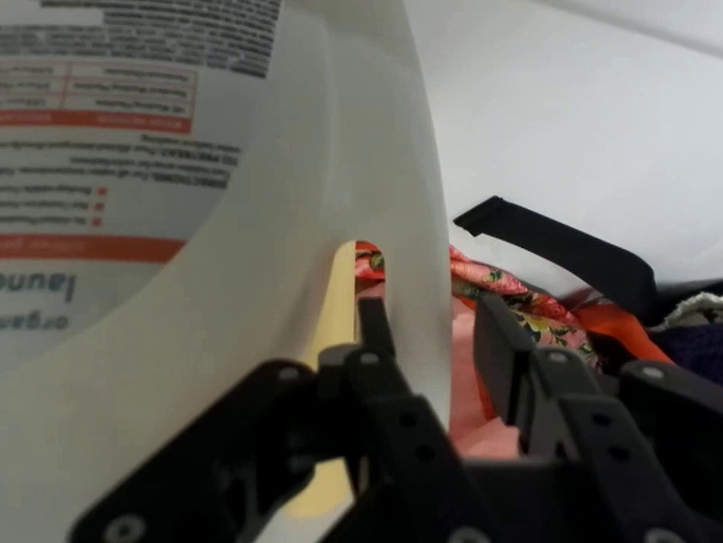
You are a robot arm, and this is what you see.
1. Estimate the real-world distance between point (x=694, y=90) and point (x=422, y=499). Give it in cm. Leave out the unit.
27.1
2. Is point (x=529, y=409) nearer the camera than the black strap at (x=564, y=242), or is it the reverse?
point (x=529, y=409)
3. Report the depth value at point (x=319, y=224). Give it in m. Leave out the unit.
0.156
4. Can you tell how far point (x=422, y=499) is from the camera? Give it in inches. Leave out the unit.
3.0
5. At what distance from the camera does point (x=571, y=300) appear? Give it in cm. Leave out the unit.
49.4
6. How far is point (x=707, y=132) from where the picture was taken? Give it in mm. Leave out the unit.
299
